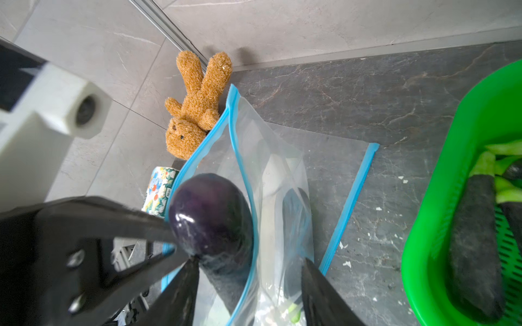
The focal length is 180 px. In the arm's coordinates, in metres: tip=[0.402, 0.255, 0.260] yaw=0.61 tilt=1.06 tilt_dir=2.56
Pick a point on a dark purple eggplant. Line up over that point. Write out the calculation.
Dark purple eggplant: pixel (212, 217)
Where the gripper would land: (342, 266)
Gap right in the picture ~ -0.005 m
Gap up in the picture ~ 0.021 m
Picture right, in the arm's axes = (cos(yaw), sin(yaw)) = (cos(0.61), sin(0.61)) = (0.820, 0.573)
Picture up, in the arm's axes = (-sin(yaw), cos(yaw)) = (-0.573, 0.820)
Move = gap right * picture right + gap up * picture up = -0.005 * (0.820, 0.573) + 0.021 * (-0.573, 0.820) = (-0.016, 0.014) m
New position = tip + move = (0.402, 0.255) + (-0.016, 0.014) = (0.386, 0.269) m
Distance to move = sqrt((-0.016)**2 + 0.014**2) = 0.021 m
Lined up before moving (within 0.02 m)? 0.021 >= 0.02, so no
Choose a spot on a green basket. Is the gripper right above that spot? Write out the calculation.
Green basket: pixel (452, 169)
Where the gripper would land: (342, 266)
Gap right in the picture ~ 0.130 m
Gap up in the picture ~ 0.078 m
Picture right, in the arm's axes = (cos(yaw), sin(yaw)) = (cos(0.61), sin(0.61)) = (0.820, 0.573)
Picture up, in the arm's axes = (-sin(yaw), cos(yaw)) = (-0.573, 0.820)
Move = gap right * picture right + gap up * picture up = 0.130 * (0.820, 0.573) + 0.078 * (-0.573, 0.820) = (0.062, 0.138) m
New position = tip + move = (0.402, 0.255) + (0.062, 0.138) = (0.464, 0.393) m
Distance to move = sqrt(0.062**2 + 0.138**2) = 0.151 m
Lined up (within 0.02 m)? 0.151 >= 0.02, so no
